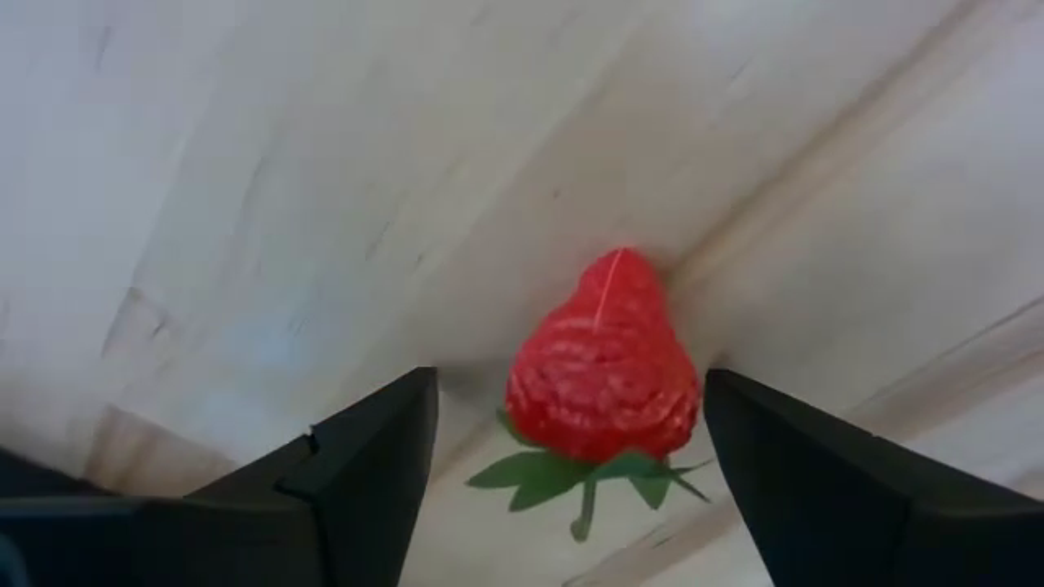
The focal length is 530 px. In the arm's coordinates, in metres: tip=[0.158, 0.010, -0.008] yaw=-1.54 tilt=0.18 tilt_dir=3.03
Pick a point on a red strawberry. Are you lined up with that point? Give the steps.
Red strawberry: pixel (604, 367)
Going straight down, the gripper lands at: (575, 390)
Offset right in the image ~ 0.003 m
Offset up in the image ~ 0.022 m
Image right, in the arm's axes = (cos(yaw), sin(yaw)) = (cos(-1.54), sin(-1.54)) = (0.031, -1.000)
Image up, in the arm's axes = (-sin(yaw), cos(yaw)) = (1.000, 0.031)
Move = offset right * image right + offset up * image up = 0.003 * (0.031, -1.000) + 0.022 * (1.000, 0.031) = (0.022, -0.002) m
Goal = tip + move = (0.158, 0.010) + (0.022, -0.002) = (0.180, 0.008) m
Length of the move = sqrt(0.022**2 + (-0.002)**2) = 0.022 m
Lined up (within 0.02 m)? 0.022 >= 0.02, so no
